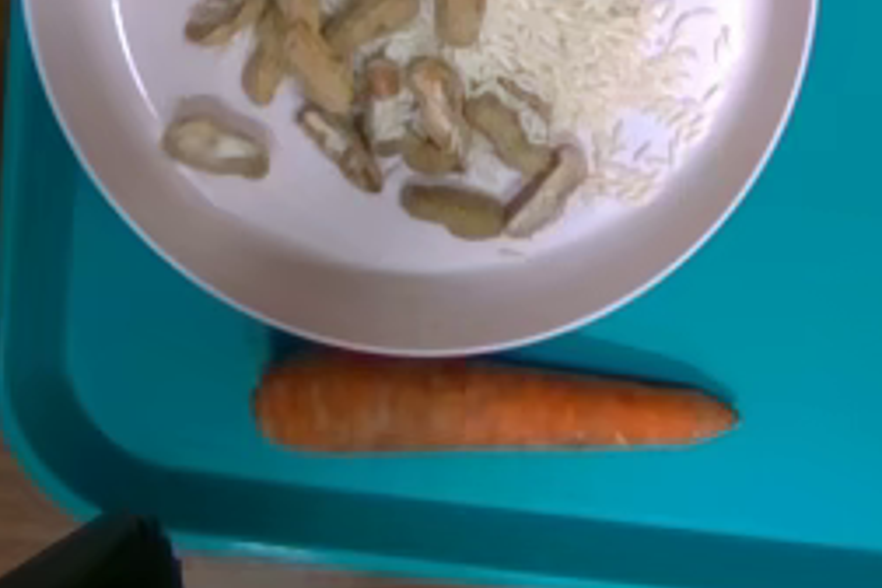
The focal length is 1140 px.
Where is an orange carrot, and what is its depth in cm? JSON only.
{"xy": [341, 404], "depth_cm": 28.7}
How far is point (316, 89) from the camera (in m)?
0.274
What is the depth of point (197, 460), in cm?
31.6
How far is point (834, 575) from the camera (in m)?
0.340
